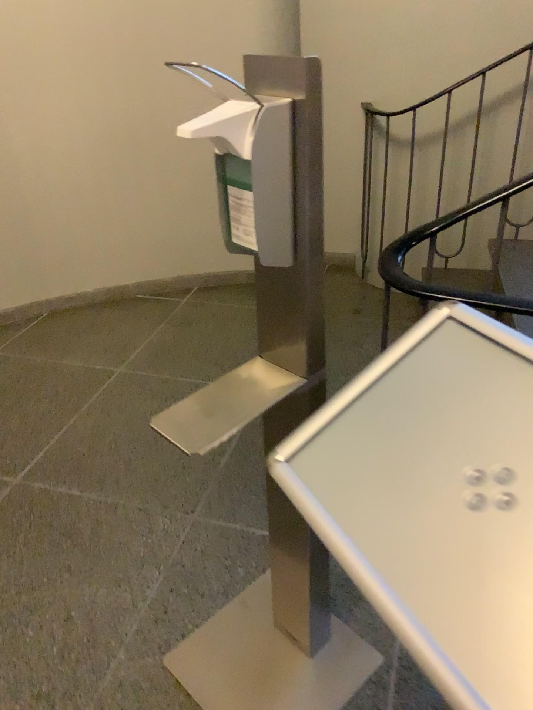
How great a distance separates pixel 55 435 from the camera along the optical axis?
2.28 metres

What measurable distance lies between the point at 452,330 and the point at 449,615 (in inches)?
13.4

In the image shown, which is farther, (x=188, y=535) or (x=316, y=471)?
(x=188, y=535)

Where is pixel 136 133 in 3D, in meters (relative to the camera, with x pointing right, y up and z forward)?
(-0.65, 1.07, 2.94)

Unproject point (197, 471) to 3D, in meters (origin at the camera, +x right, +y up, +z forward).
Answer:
(-0.24, -0.44, 2.06)

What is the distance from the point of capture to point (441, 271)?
3168 mm

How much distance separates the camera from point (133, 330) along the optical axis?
297 cm

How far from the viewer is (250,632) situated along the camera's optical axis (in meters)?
1.53

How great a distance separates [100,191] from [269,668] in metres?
2.40

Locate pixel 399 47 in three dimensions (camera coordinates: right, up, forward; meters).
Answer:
(0.66, 1.48, 2.91)

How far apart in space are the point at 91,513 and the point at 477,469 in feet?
5.20

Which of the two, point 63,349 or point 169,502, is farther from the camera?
point 63,349

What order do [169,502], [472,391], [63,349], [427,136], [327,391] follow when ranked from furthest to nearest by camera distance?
[427,136] → [63,349] → [169,502] → [327,391] → [472,391]

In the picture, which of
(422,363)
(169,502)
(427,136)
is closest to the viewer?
(422,363)

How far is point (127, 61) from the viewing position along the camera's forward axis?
2.77 m

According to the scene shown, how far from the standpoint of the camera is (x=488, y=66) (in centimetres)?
284

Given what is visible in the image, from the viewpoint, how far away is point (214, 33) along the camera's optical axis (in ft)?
9.18

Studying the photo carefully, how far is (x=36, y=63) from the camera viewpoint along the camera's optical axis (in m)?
2.66

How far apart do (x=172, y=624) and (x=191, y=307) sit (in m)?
1.87

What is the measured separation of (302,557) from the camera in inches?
54.0

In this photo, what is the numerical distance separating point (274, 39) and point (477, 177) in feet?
4.13

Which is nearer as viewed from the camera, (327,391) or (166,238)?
(327,391)

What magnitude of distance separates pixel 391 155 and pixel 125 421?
2003 mm
